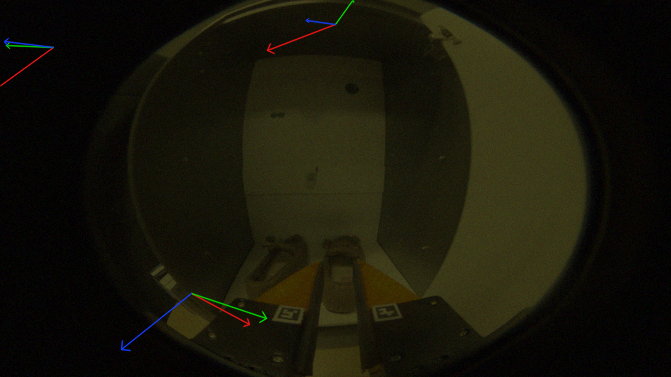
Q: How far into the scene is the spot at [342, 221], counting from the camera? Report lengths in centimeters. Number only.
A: 41.4
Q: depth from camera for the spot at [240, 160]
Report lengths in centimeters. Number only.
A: 33.6
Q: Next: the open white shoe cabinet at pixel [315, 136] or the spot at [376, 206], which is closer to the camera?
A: open white shoe cabinet at pixel [315, 136]
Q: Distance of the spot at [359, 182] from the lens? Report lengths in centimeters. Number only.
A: 39.4
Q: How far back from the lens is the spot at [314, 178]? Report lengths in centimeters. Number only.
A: 37.8
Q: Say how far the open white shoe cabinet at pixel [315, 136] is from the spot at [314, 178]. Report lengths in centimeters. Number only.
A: 11.0
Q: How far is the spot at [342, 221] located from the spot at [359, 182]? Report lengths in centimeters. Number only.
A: 11.7
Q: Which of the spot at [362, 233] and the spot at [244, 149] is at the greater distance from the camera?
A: spot at [362, 233]
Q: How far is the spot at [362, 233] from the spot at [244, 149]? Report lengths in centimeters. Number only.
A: 38.0
